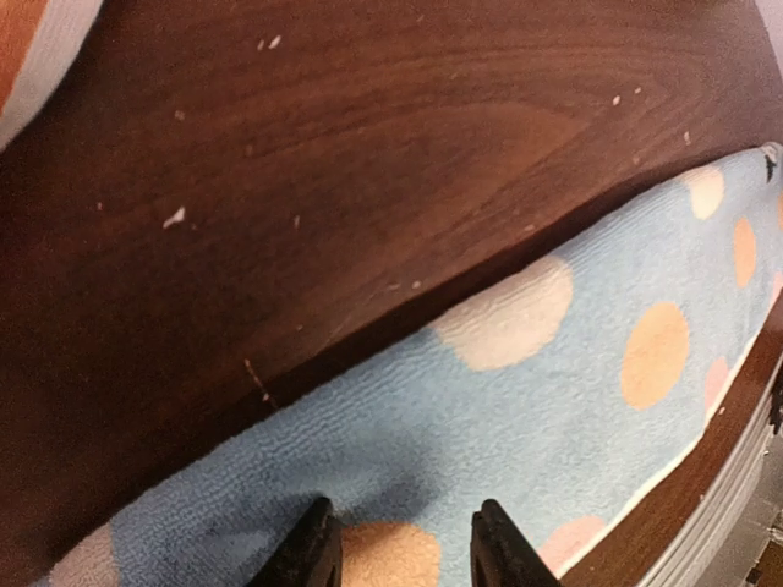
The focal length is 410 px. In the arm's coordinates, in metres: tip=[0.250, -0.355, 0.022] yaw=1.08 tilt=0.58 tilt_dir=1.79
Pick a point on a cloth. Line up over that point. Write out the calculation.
Cloth: pixel (556, 394)
Where the gripper would land: (394, 506)
Error right in the picture: about 0.055 m
Error up in the picture: about 0.024 m
Picture right, in the arm's axes = (cos(yaw), sin(yaw)) = (cos(1.08), sin(1.08)) = (0.471, 0.882)
Picture up, in the arm's axes = (-sin(yaw), cos(yaw)) = (-0.882, 0.471)
Move = error right * picture right + error up * picture up = 0.055 * (0.471, 0.882) + 0.024 * (-0.882, 0.471) = (0.005, 0.060) m
Target = tip + move = (0.250, -0.355) + (0.005, 0.060) = (0.255, -0.295) m
Length of the move = sqrt(0.005^2 + 0.060^2) = 0.060 m
Lined up before moving (within 0.02 m)? 0.060 >= 0.02, so no
